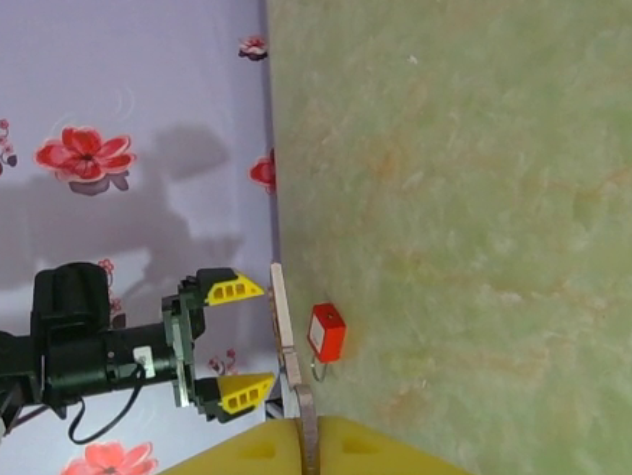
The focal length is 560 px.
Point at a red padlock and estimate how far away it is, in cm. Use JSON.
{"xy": [326, 327], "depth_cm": 54.6}
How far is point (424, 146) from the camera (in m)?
0.407
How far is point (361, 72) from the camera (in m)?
0.488
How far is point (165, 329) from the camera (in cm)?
50.7
